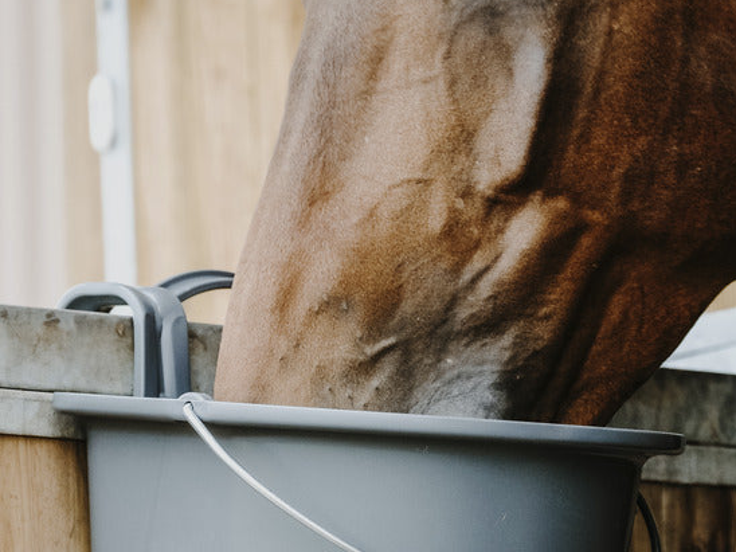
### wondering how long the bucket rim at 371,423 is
Approximately 0.36 m.

